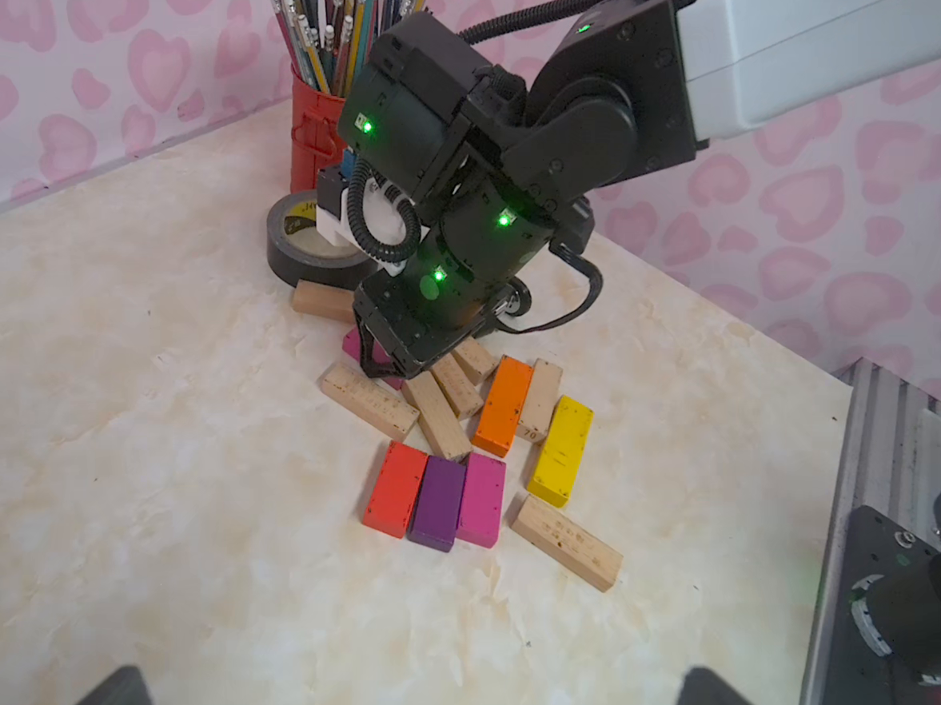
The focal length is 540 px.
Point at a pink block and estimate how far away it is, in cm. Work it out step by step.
Position in the image: (484, 470)
Edge pixels: (476, 544), (489, 456)
Size in pixels = √((489 − 476)² + (544 − 456)²) = 89 px
Real size ≈ 6.1 cm
Depth = focal length × real size / size in pixels = 540 × 6.1 / 89 = 37.0 cm
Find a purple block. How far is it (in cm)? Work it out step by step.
Position in the image: (436, 514)
Edge pixels: (428, 546), (452, 461)
Size in pixels = √((452 − 428)² + (546 − 461)²) = 88 px
Real size ≈ 6.1 cm
Depth = focal length × real size / size in pixels = 540 × 6.1 / 88 = 37.4 cm
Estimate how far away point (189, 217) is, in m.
0.508
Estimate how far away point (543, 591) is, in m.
0.363
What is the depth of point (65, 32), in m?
0.463
